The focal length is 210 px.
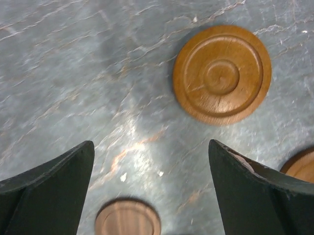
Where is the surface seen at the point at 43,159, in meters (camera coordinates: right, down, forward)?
(-0.143, 0.053, 0.262)

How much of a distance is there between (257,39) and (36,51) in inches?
9.49

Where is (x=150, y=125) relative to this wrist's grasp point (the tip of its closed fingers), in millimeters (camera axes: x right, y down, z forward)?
(-3, -9, 107)

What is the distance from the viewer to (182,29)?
23.2cm

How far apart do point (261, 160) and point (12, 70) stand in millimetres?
319

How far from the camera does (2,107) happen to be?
245 millimetres

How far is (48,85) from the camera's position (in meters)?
0.241

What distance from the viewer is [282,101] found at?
0.254 metres

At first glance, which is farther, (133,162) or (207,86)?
(133,162)

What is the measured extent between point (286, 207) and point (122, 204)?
247 millimetres

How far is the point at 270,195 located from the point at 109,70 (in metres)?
0.208

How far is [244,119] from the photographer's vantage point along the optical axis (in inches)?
10.16

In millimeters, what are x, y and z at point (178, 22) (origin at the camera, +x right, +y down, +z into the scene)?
(24, -103, 230)

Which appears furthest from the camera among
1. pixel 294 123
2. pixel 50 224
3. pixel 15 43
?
pixel 294 123

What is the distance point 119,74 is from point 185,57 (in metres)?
0.075

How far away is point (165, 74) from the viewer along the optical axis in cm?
24.3

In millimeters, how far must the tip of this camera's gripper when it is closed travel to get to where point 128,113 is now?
109

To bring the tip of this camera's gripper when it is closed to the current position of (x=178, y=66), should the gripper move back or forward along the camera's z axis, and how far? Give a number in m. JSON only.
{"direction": "forward", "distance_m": 0.083}

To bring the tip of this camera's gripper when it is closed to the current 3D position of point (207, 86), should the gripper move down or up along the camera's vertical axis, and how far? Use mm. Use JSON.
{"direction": "up", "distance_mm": 54}

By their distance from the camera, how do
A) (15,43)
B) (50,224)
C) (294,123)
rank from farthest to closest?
(294,123) → (15,43) → (50,224)

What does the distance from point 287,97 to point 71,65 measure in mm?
255

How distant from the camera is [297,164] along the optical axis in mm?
266

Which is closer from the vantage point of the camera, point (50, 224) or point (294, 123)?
point (50, 224)

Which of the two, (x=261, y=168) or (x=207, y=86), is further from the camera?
(x=207, y=86)

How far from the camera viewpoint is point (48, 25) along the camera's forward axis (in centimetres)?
22.6

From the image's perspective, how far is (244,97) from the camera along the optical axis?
0.795ft

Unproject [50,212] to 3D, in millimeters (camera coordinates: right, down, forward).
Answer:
(-43, 38, 84)
